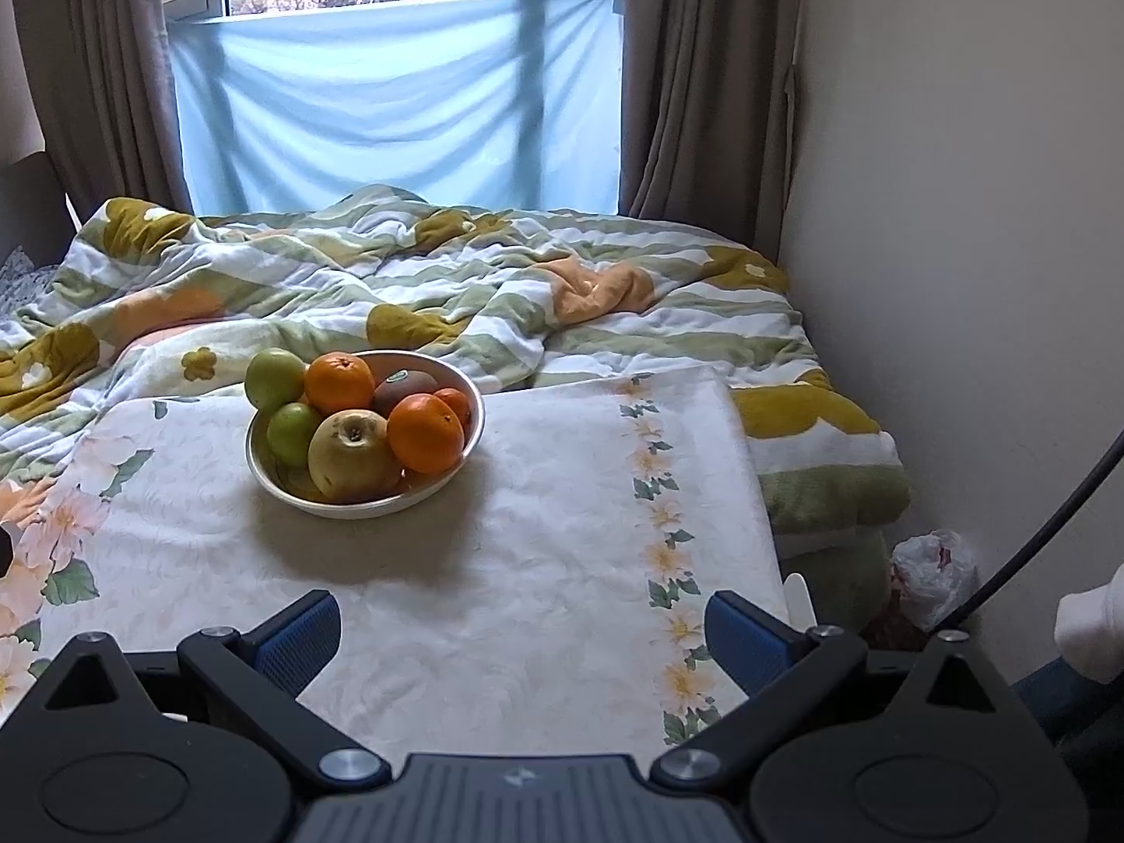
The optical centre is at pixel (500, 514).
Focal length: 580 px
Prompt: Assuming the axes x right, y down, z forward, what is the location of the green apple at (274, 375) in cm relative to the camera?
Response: (-19.2, -6.6, 42.9)

